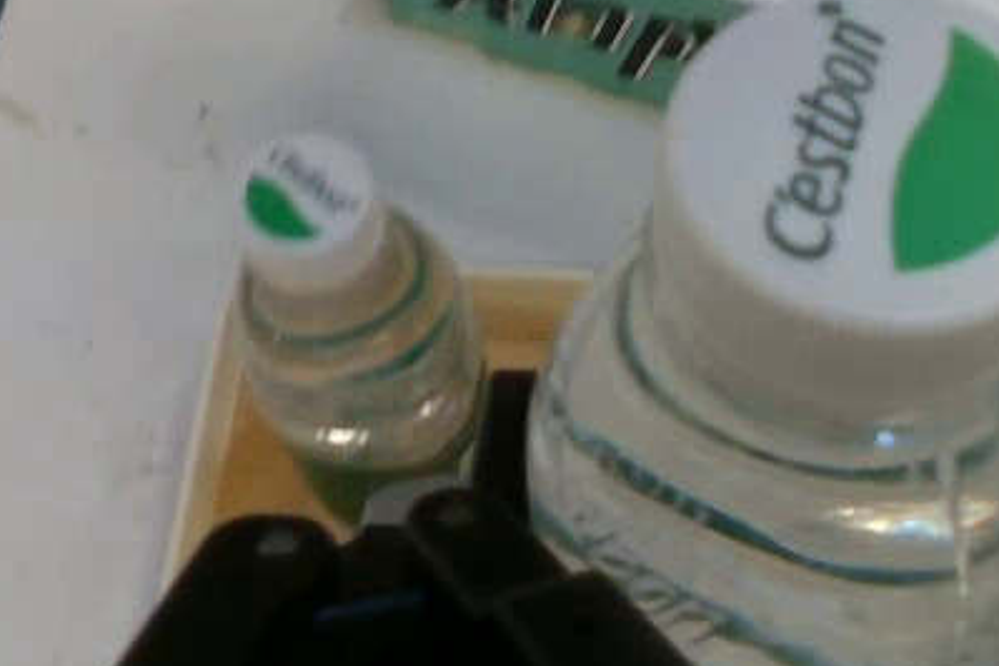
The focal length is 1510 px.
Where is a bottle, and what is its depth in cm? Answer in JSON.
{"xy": [349, 316], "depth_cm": 33.3}
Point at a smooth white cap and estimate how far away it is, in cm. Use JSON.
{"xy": [311, 204], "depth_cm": 31.3}
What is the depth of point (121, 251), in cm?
54.1
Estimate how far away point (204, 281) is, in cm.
53.0
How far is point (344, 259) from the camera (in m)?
0.316
